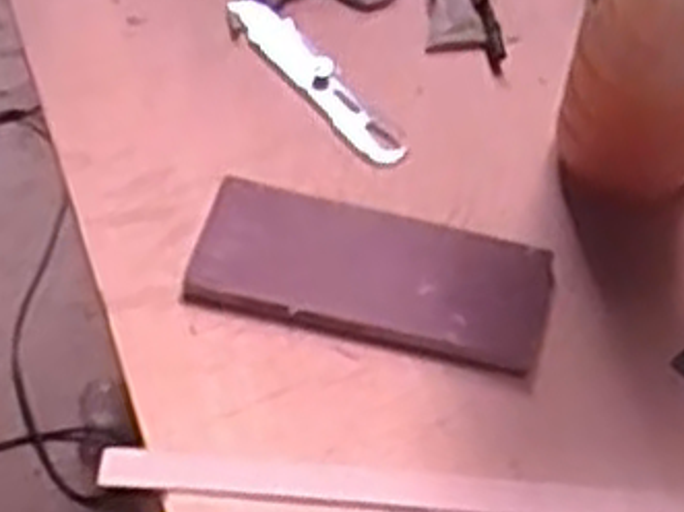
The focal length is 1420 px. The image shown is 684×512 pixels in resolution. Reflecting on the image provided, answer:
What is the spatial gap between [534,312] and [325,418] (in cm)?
12.5

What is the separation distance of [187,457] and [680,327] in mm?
265

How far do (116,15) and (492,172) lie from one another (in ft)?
0.83

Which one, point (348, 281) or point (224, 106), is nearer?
point (348, 281)

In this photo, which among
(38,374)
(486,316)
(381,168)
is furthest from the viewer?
(38,374)

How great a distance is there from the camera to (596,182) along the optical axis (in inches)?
30.83

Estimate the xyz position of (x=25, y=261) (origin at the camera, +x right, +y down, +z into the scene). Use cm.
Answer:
(-38.7, 0.7, 175.2)

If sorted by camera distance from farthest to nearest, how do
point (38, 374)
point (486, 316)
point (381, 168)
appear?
point (38, 374)
point (381, 168)
point (486, 316)

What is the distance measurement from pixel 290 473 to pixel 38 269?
3.687ft

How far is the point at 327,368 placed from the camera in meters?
0.71

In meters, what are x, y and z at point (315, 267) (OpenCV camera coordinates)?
(-0.014, 0.006, 0.743)

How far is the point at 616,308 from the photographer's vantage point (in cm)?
74.5

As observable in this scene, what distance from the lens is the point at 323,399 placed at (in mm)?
703

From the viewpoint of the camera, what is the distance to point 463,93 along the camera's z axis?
2.773 feet

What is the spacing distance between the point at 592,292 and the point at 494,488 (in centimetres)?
13.3

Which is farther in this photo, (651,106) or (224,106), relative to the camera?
(224,106)

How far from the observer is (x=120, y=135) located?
2.640 ft

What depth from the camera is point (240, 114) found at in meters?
0.82

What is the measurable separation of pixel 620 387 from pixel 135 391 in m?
0.24

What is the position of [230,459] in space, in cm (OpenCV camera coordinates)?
(-5.3, 9.7, 67.6)

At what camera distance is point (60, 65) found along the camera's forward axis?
845 mm

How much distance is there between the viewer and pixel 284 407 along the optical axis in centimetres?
69.9
